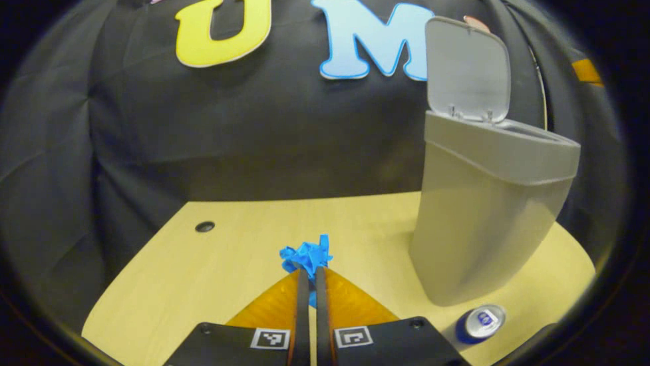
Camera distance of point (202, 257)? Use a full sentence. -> The depth of point (202, 257) is 37.5 cm.
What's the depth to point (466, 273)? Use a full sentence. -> The estimated depth of point (466, 273) from the camera is 20.7 cm.
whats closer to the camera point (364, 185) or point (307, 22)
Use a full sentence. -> Comparing how far point (364, 185) and point (307, 22) are from the camera, the nearer is point (307, 22).
